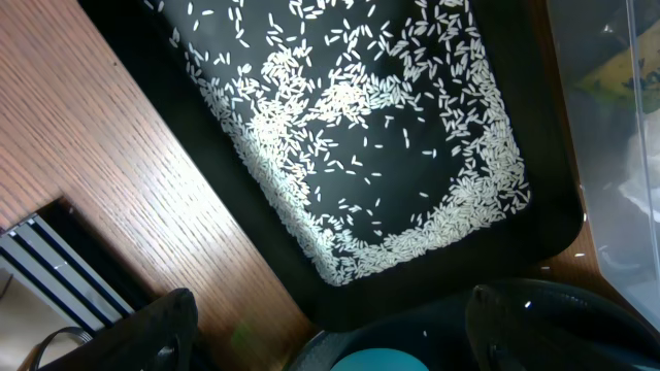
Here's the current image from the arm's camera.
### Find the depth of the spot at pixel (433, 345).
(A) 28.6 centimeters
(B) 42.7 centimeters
A

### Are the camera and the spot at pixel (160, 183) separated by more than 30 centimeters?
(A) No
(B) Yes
A

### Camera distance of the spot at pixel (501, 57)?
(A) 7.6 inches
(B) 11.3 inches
A

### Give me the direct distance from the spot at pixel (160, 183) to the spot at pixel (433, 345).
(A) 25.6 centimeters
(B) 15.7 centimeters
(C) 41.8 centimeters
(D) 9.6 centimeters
A

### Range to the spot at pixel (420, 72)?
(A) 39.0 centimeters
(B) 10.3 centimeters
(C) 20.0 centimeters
C

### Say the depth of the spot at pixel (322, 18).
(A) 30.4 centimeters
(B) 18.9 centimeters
B

